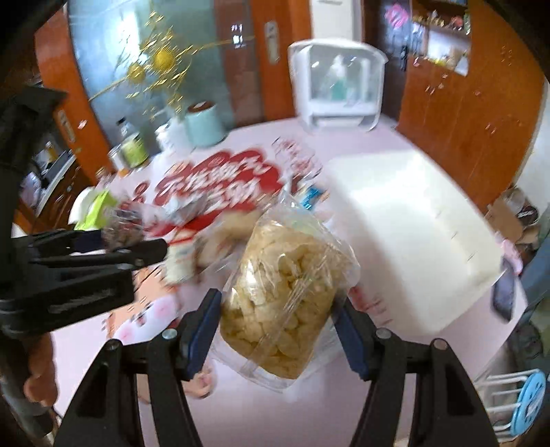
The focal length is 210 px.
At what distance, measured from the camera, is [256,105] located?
65.2 cm

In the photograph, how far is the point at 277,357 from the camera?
0.313 feet

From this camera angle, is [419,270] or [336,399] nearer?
[336,399]

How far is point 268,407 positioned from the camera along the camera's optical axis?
0.208 meters

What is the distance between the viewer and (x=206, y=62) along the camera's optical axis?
0.481 meters

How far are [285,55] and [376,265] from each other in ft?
2.238

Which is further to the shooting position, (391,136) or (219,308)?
(391,136)

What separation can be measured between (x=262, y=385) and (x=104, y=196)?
0.563 m

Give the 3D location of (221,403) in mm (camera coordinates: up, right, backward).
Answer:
(-226, -73, -212)

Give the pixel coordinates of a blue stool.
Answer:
[526,402]

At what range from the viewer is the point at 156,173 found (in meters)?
0.555

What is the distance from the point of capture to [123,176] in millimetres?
583

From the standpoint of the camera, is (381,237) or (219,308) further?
(381,237)

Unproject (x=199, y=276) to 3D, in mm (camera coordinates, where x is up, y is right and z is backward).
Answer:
(-67, -128, -336)

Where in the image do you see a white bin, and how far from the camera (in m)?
[412,233], 0.344 m

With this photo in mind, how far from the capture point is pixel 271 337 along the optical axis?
96mm

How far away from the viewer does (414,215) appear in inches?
14.50

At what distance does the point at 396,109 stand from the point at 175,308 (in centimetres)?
323.6

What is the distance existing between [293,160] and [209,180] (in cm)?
21.7
